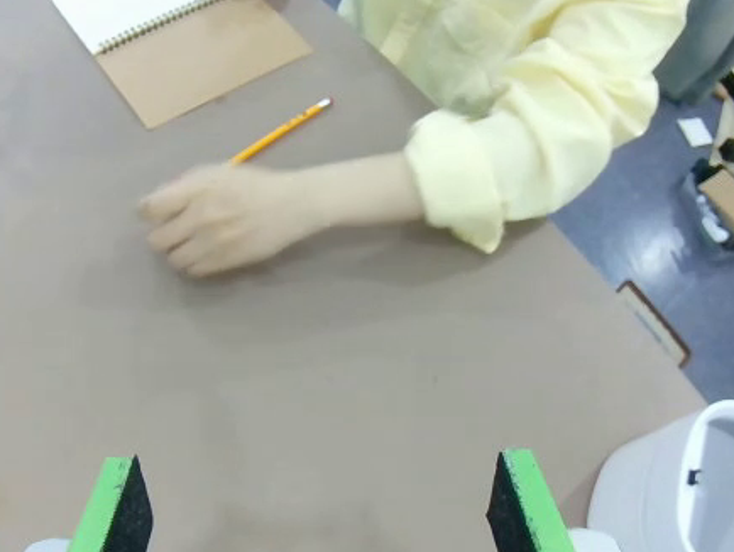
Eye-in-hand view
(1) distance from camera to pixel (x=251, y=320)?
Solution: Estimated at 508 mm.
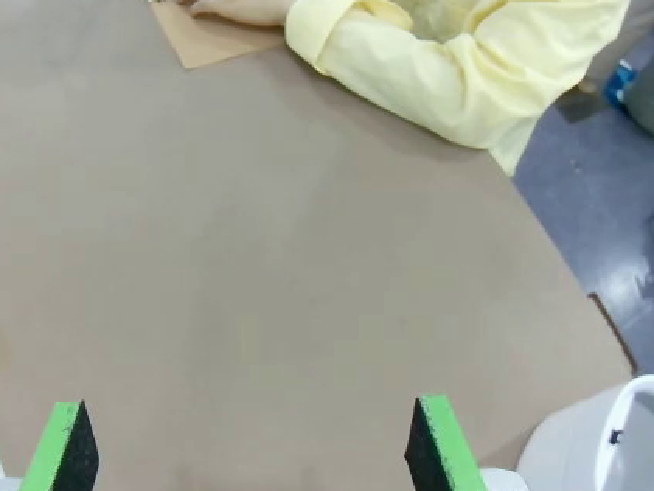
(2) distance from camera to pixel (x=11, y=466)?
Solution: Estimated at 404 mm.
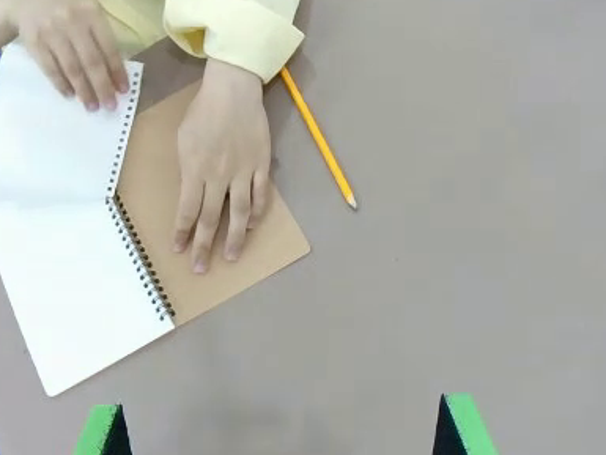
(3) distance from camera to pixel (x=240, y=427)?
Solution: Estimated at 464 mm.
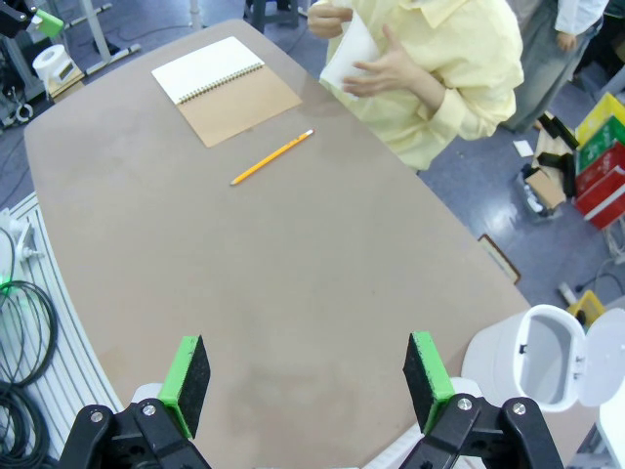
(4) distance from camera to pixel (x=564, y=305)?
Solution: Estimated at 1527 mm.
